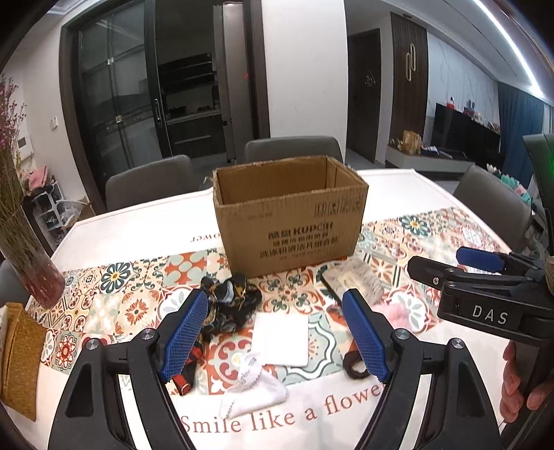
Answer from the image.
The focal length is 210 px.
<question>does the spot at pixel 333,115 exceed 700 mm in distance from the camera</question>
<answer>Yes</answer>
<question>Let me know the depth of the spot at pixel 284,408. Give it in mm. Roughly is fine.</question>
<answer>197</answer>
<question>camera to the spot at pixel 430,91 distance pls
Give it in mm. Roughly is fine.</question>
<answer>1827</answer>
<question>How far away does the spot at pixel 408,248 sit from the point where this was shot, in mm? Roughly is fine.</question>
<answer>398</answer>
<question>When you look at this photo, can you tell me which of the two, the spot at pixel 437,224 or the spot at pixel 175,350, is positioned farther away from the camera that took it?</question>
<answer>spot at pixel 437,224</answer>
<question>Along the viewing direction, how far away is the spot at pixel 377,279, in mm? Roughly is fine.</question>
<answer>310</answer>
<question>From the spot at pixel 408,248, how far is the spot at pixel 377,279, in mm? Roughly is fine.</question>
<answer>160</answer>
